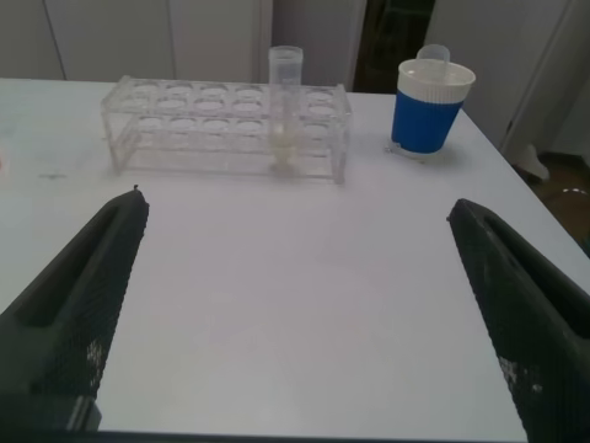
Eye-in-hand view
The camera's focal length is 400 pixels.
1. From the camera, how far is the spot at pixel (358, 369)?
about 257 mm
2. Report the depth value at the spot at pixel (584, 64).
about 1642 mm
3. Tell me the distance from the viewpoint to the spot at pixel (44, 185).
about 380 mm
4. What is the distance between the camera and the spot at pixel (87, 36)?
about 1273 mm
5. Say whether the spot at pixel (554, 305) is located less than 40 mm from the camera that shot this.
no
